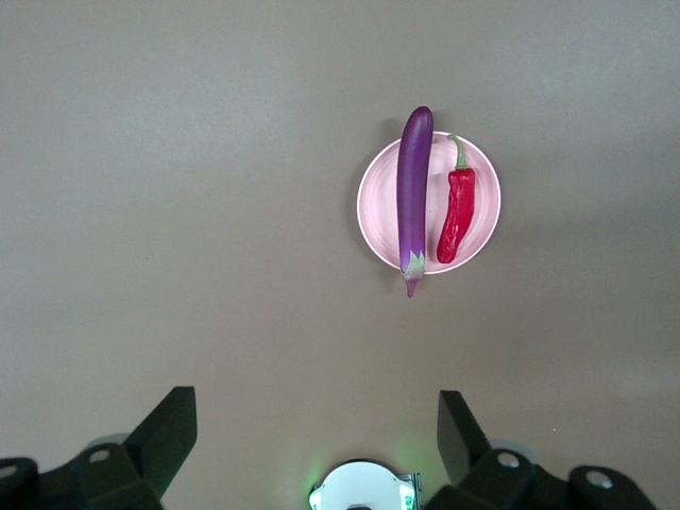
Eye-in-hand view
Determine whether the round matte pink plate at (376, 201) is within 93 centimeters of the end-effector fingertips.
yes
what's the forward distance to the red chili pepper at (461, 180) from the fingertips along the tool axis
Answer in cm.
about 38.9 centimeters
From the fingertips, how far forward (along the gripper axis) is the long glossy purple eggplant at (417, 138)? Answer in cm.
about 35.9 centimeters
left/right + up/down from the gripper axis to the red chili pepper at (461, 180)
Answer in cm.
right: 16.5 centimeters, then up: 13.3 centimeters
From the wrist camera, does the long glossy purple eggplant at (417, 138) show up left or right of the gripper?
right
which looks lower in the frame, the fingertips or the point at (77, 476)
the point at (77, 476)
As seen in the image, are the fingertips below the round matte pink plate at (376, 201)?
yes
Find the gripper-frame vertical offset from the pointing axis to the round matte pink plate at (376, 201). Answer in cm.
up: 10.7 centimeters
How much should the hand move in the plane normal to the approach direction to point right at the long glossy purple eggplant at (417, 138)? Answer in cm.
right: 10.0 centimeters, then up: 18.0 centimeters
